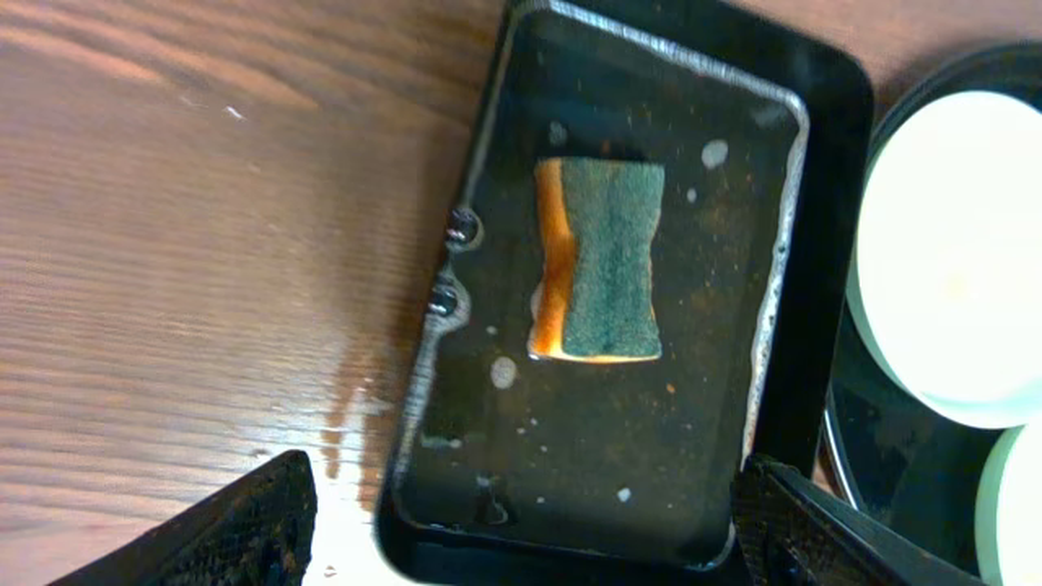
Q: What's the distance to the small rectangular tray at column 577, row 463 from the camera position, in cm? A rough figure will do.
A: ~25 cm.
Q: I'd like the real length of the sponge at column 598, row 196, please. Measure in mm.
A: ~89 mm.
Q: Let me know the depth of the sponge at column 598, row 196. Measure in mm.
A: ~232 mm.
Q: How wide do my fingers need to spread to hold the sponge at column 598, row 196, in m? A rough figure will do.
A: ~0.05 m.
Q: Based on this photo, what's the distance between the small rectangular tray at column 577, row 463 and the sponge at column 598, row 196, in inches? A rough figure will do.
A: ~5 in.
